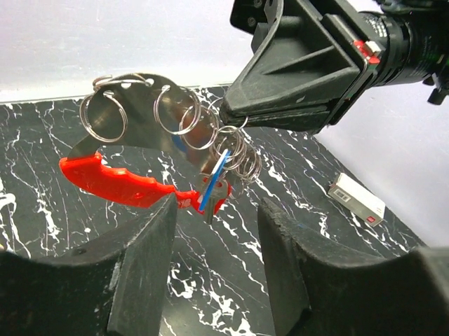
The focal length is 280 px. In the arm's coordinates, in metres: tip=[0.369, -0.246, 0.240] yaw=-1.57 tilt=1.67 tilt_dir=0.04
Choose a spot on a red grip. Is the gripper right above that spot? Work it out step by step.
Red grip: at (116, 185)
Spot straight below the gripper: (136, 325)
Gap right in the image ≈ -0.054 m
Gap up in the image ≈ 0.014 m
Image right, in the arm's axes = (cos(yaw), sin(yaw)) = (cos(-1.57), sin(-1.57)) = (0.001, -1.000)
Image up, in the arm's axes = (-sin(yaw), cos(yaw)) = (1.000, 0.001)
Move = gap right × image right + gap up × image up = -0.054 × (0.001, -1.000) + 0.014 × (1.000, 0.001) = (0.014, 0.054) m
New position = tip + move = (0.369, -0.246) + (0.014, 0.054) = (0.383, -0.192) m
Distance to move = √(0.014² + 0.054²) = 0.056 m
Lined up (within 0.02 m)? 0.056 ≥ 0.02, so no
